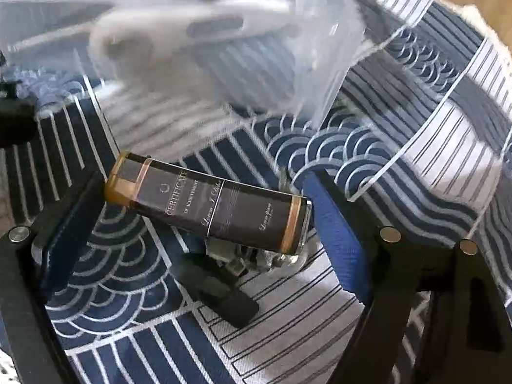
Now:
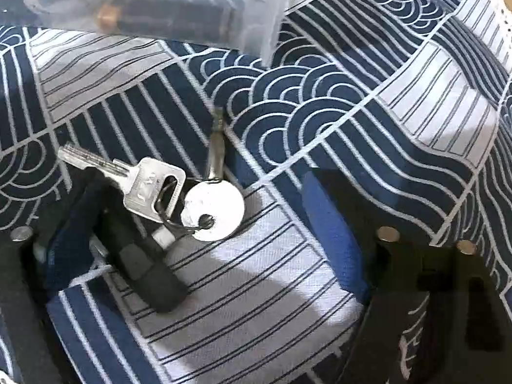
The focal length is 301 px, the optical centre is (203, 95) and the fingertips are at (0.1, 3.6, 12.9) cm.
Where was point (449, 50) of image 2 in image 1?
[462, 108]
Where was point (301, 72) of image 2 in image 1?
[344, 134]
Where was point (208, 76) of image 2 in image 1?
[271, 139]
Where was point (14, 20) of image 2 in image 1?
[72, 68]
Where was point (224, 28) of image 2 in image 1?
[279, 94]
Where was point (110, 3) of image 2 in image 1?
[174, 63]
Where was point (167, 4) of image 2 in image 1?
[227, 68]
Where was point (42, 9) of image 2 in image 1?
[108, 64]
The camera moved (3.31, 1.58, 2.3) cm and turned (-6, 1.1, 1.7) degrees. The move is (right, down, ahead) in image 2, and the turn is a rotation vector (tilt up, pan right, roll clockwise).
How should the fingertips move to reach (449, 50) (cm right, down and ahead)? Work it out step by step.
In image 1: (462, 108)
Lens distortion: too large to triangulate
Depth by eye ≈ 14.7 cm
Right of the camera ≈ 16.1 cm
Down from the camera ≈ -2.9 cm
Offset = (right, down, depth) − fingertips = (16.1, -2.9, 14.7) − (0.1, 3.6, 12.9) = (16.0, -6.5, 1.8) cm
Between the fingers? no
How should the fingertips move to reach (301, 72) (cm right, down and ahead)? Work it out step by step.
In image 1: (344, 134)
Lens distortion: too large to triangulate
Depth by eye ≈ 14.9 cm
Right of the camera ≈ 5.0 cm
Down from the camera ≈ -1.2 cm
Offset = (right, down, depth) − fingertips = (5.0, -1.2, 14.9) − (0.1, 3.6, 12.9) = (4.9, -4.8, 2.0) cm
Between the fingers? no
